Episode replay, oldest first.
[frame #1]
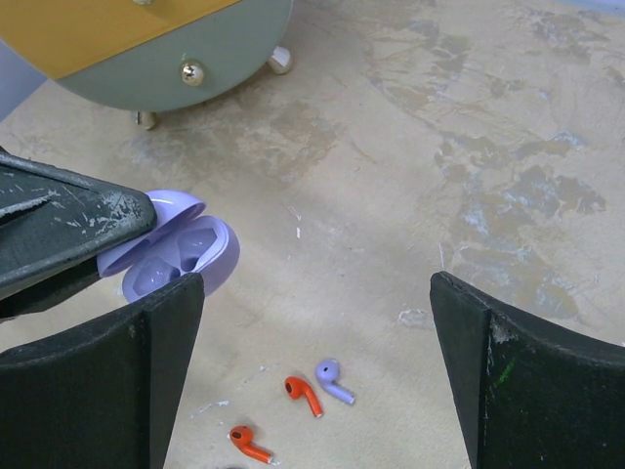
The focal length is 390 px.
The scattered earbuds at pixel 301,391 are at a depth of 0.260m.
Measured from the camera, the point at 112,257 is 0.137m away.
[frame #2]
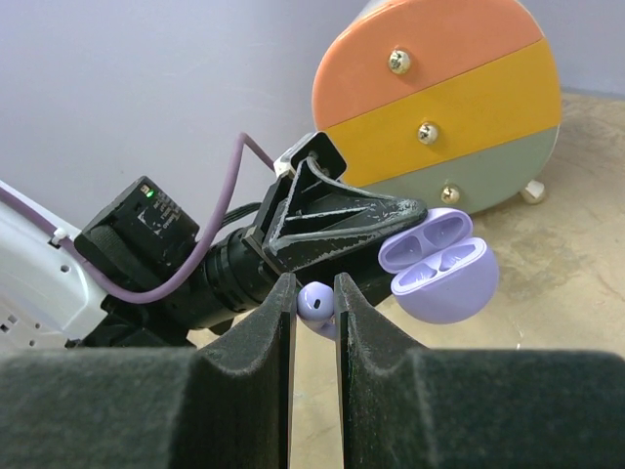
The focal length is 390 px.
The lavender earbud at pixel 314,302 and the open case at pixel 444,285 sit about 0.066m from each other.
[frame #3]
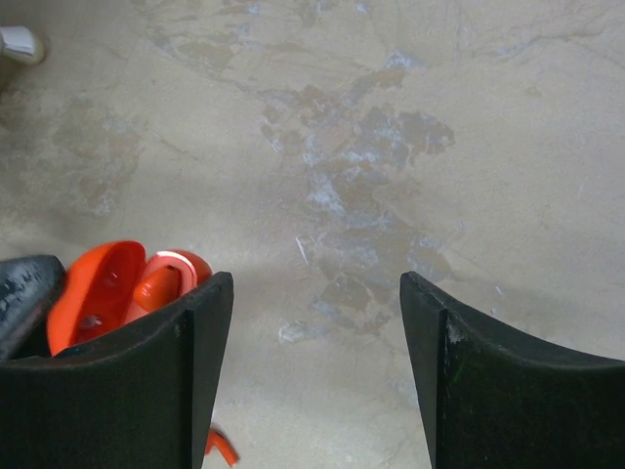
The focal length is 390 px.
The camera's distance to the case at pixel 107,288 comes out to 0.123m.
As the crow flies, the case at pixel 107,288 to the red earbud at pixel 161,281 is 0.017m.
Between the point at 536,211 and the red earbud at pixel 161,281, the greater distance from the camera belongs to the point at 536,211.
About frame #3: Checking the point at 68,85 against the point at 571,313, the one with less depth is the point at 571,313.
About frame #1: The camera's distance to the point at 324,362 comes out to 0.263m.
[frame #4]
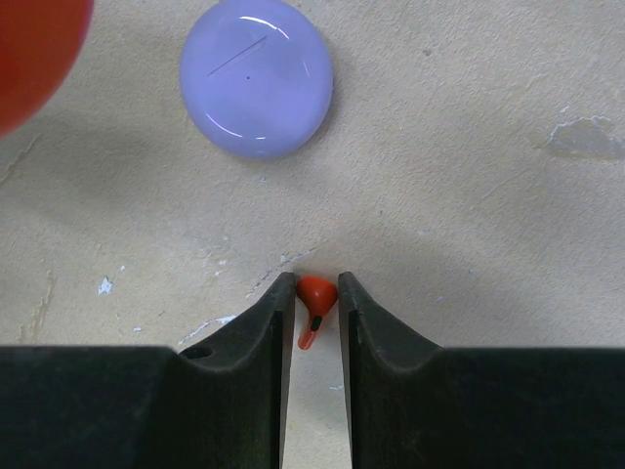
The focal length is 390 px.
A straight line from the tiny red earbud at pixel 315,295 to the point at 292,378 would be 0.045m long.
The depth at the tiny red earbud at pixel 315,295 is 0.148m.
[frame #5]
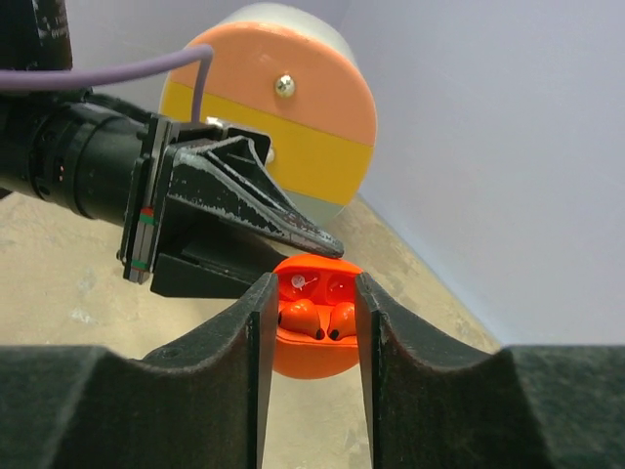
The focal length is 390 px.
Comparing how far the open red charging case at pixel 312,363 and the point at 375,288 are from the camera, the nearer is the point at 375,288.
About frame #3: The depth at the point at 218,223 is 0.260m.
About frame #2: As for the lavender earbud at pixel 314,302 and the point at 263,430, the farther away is the lavender earbud at pixel 314,302.
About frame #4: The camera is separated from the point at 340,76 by 0.133m.
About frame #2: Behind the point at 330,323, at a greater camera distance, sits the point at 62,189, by 0.456m.
